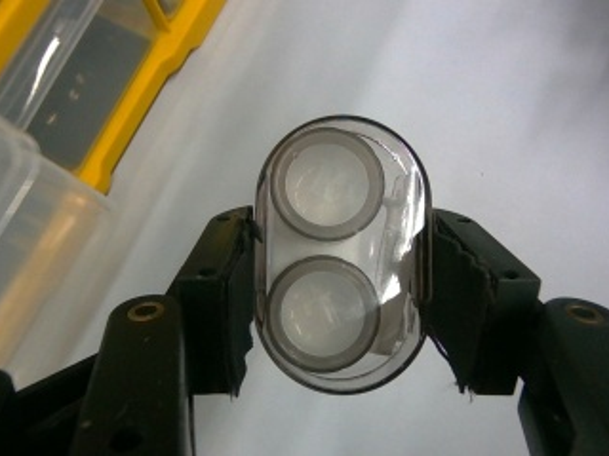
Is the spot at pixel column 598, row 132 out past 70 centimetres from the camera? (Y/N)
N

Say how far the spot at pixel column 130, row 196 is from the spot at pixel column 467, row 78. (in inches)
10 inches

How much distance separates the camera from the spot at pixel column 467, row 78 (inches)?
11 inches

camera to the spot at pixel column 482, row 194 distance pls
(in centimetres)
27 centimetres

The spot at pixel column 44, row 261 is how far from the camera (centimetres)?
24 centimetres

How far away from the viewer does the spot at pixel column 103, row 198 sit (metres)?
0.26 metres

